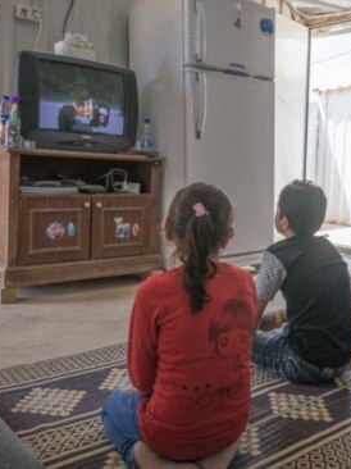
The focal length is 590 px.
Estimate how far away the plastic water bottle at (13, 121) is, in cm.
325.2
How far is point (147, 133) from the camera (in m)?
4.047
